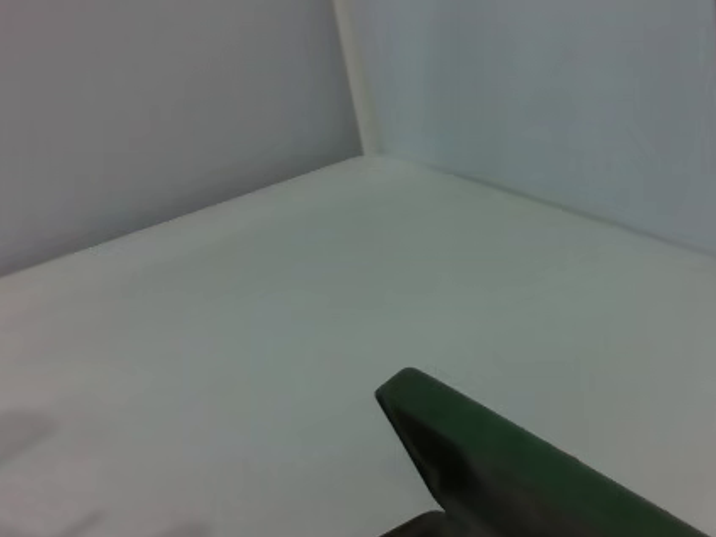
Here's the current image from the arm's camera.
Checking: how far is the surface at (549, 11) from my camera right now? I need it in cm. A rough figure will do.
58 cm
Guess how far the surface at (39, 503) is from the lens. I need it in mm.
441 mm
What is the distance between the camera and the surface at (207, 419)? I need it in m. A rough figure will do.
0.48 m
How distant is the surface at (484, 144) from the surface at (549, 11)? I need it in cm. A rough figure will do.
12 cm
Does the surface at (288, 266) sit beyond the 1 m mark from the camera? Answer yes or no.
No
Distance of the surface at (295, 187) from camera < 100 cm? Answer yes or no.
Yes
